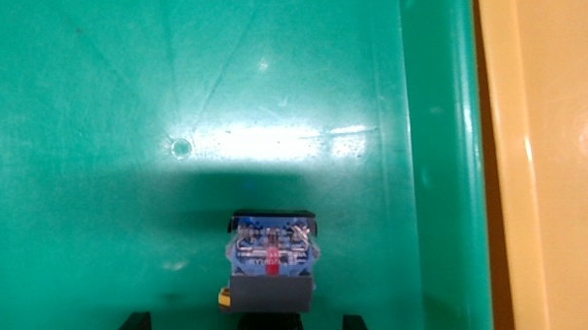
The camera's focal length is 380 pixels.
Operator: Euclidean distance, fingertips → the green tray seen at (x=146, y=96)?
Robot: 11.3 cm
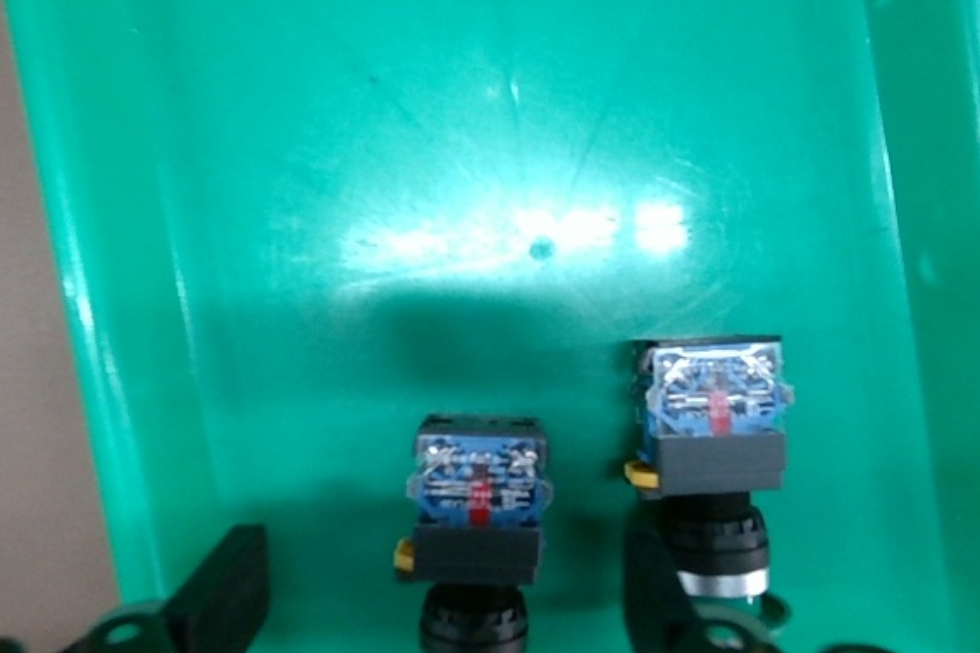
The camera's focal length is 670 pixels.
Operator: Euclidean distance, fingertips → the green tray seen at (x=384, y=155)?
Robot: 11.0 cm
